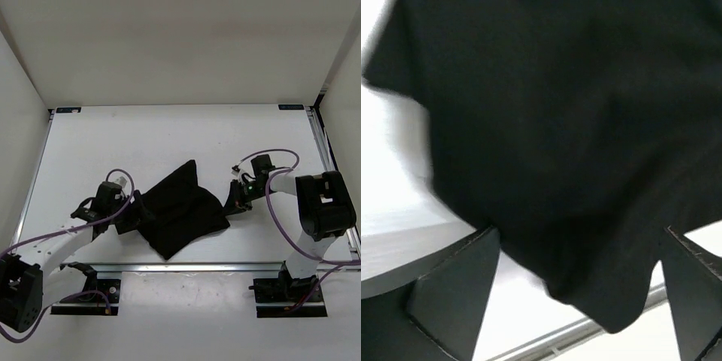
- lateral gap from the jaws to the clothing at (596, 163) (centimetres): 0.9 right
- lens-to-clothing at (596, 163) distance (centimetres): 17.9
